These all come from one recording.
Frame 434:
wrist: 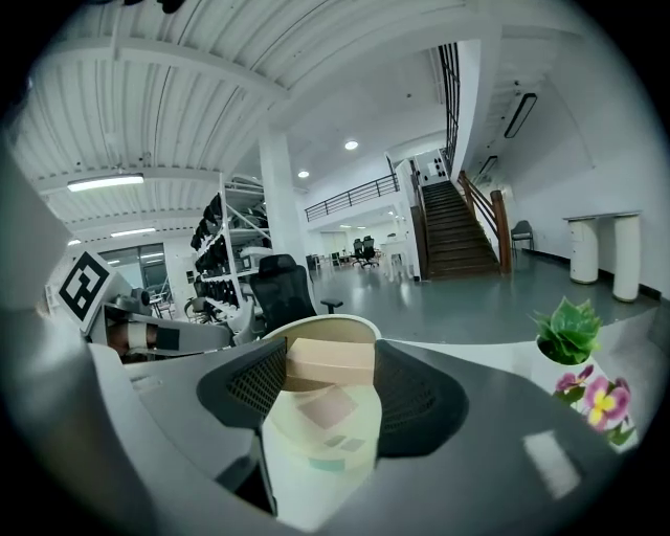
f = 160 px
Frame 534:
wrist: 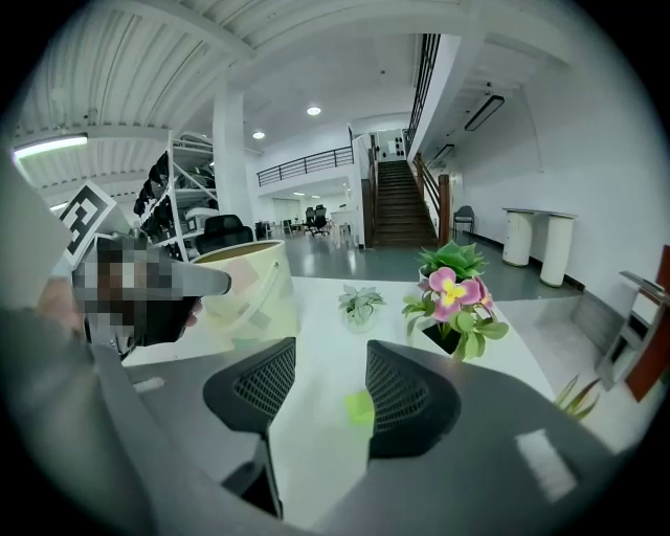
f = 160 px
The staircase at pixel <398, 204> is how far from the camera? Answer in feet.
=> about 10.8 feet
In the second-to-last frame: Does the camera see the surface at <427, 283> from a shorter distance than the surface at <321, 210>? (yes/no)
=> yes
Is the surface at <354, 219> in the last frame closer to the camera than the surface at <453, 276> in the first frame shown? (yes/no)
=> no
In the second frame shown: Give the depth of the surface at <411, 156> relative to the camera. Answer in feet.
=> about 12.4 feet
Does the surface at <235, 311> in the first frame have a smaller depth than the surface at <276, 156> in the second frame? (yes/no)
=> yes
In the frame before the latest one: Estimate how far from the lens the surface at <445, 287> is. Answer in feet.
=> about 6.5 feet
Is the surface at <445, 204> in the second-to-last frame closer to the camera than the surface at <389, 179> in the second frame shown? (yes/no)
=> yes
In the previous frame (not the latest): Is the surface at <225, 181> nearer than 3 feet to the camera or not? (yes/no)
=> no
